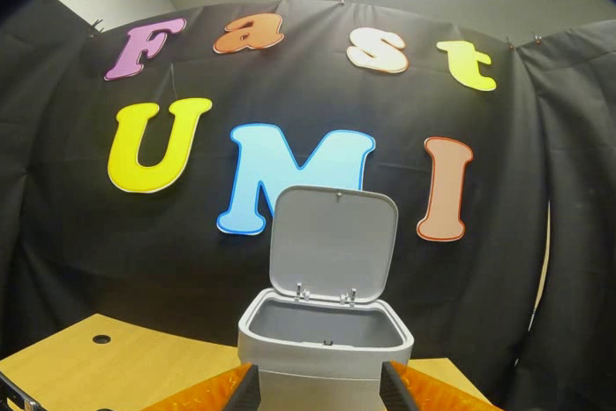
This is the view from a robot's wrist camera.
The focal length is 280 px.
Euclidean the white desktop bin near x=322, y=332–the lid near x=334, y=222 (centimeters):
21
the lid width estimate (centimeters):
19
